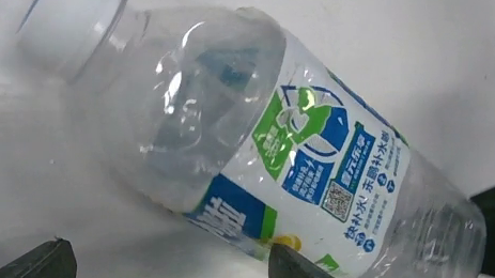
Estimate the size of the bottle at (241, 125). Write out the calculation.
Physical span ≈ 20.1 cm
Endpoints: (31, 6), (480, 261)
Span in pixels = √((480 - 31)² + (261 - 6)²) = 516 px
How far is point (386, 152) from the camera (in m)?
0.159
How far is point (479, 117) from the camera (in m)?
0.296
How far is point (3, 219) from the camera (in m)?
0.160
